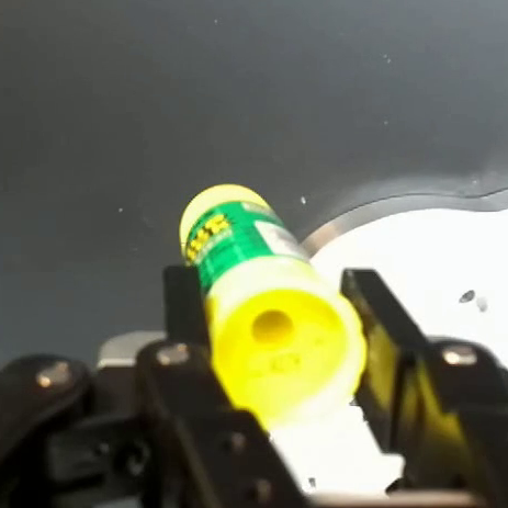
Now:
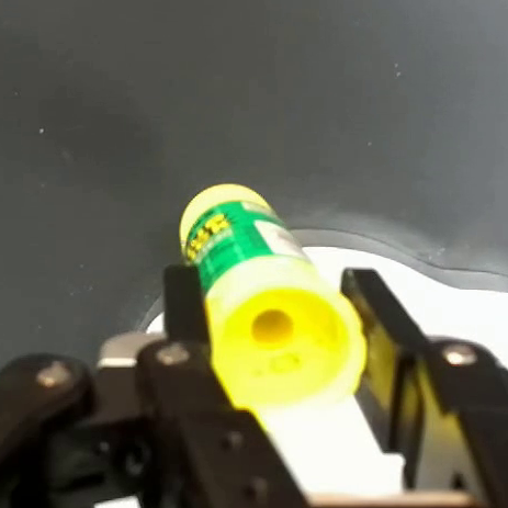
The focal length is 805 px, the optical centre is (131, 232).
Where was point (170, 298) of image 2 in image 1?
on the gripper
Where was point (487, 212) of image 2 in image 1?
[501, 140]
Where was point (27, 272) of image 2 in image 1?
[146, 322]
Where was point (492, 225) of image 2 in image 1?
out of view
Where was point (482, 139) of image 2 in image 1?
[475, 86]
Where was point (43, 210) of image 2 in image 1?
[141, 269]
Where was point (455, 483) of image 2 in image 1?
on the gripper
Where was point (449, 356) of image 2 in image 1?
on the gripper
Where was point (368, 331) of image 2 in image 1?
on the gripper
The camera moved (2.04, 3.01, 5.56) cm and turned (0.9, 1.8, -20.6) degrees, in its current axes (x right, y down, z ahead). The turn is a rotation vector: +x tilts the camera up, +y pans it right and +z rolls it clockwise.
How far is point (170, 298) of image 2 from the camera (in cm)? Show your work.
In image 1: it moves with the camera, so can't triangulate
Depth ≈ 15.4 cm
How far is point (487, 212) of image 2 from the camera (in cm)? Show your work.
In image 1: (501, 140)
Lens distortion: small
Without the rotation = (501, 140) rotated by (-0.9, -1.8, 20.6) degrees = (477, 283)
Disparity in y = 283 - 212 = 71 px
Pixels from centre = 283 - 232 = 51 px
Depth = (focal length · move down - pixels from centre · move ahead) / disparity = (805 · 3.01 - 51 · 5.56) / 71 = (2423.05 - 283.56) / 71 = 2139.49 / 71 = 30.1 cm
